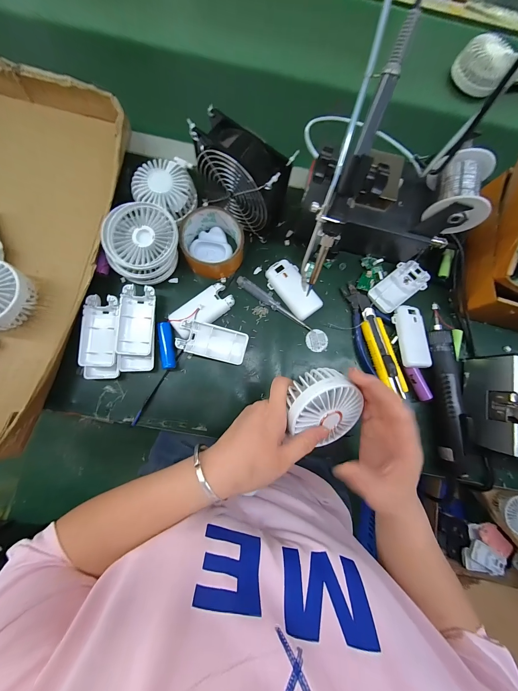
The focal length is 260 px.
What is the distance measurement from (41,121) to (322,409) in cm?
61.6

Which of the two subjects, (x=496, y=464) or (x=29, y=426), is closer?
(x=29, y=426)

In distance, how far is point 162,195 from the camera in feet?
1.165

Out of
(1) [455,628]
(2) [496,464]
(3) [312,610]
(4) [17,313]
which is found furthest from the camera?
(2) [496,464]

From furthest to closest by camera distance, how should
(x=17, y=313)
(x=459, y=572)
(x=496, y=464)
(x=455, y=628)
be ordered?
(x=459, y=572)
(x=496, y=464)
(x=17, y=313)
(x=455, y=628)

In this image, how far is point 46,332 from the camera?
36.8cm

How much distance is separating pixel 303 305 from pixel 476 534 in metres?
0.783

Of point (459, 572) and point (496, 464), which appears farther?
point (459, 572)

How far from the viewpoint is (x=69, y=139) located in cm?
43.2

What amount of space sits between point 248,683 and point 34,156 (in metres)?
0.675

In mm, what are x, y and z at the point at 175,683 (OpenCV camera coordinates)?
(-50, 202, 153)

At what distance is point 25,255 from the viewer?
378 mm

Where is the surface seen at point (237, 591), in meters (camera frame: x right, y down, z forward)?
(-0.017, 0.198, 0.207)

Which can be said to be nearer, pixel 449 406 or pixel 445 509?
pixel 449 406

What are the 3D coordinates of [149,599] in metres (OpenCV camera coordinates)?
(-0.081, 0.187, 0.190)

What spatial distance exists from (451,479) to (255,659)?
32.7cm

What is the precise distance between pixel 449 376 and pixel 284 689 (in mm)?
360

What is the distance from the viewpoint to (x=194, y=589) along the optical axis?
0.652ft

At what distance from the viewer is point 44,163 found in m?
0.420

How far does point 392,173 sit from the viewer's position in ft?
1.056

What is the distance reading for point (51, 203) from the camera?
41.8cm

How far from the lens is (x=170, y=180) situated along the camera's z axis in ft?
1.183

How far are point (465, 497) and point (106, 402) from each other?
2.864 ft
